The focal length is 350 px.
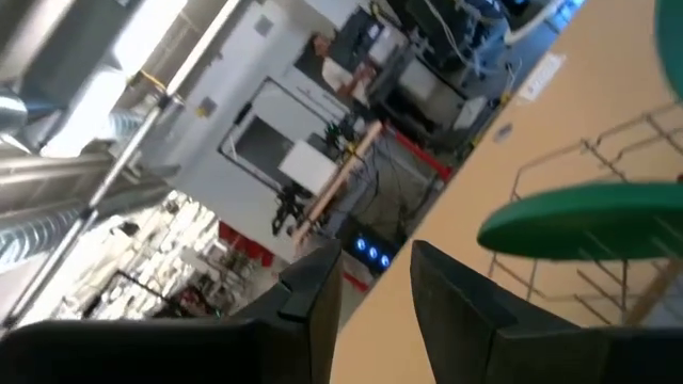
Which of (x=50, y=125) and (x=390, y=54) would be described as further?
(x=390, y=54)

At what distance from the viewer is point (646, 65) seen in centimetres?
71.8

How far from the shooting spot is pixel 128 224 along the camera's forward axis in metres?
4.75

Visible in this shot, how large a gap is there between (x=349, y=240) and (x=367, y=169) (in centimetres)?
83.9

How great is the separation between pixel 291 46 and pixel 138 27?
2701 millimetres

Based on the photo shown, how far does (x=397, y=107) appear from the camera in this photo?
3339 mm

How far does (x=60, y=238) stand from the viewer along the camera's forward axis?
3386 millimetres

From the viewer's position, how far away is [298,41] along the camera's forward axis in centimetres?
491.6

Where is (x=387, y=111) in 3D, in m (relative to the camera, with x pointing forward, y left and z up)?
(3.208, -0.404, 0.779)

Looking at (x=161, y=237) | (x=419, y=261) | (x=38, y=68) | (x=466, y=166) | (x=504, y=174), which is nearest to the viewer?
(x=419, y=261)

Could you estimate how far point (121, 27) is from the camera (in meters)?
2.29

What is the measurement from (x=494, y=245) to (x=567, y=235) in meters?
0.08

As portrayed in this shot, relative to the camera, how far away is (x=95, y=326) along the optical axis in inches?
1.42

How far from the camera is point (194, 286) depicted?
4867mm

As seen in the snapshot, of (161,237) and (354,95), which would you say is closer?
(354,95)

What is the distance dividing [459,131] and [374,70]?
3.115ft

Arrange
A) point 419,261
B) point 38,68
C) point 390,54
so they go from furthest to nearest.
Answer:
point 390,54 → point 38,68 → point 419,261

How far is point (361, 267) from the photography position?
295.4 centimetres

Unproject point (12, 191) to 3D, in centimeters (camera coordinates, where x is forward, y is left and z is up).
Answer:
(302.0, 293.7, 3.4)

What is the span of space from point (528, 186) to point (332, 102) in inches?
126.98

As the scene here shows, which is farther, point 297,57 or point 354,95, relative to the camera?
point 297,57

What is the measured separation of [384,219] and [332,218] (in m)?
0.50

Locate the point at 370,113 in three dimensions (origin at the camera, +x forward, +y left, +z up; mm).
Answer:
(3234, -247, 765)
